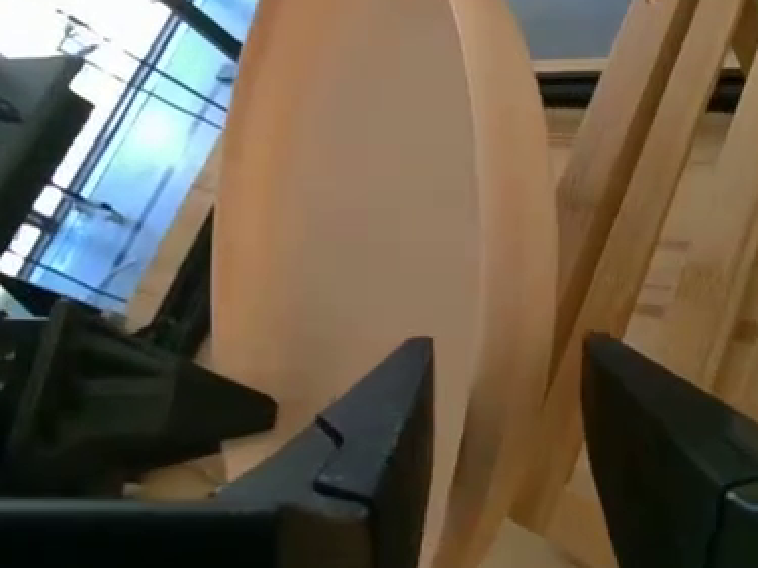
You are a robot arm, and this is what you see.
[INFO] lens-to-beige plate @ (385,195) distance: 20.5 centimetres
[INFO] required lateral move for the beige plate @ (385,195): Left
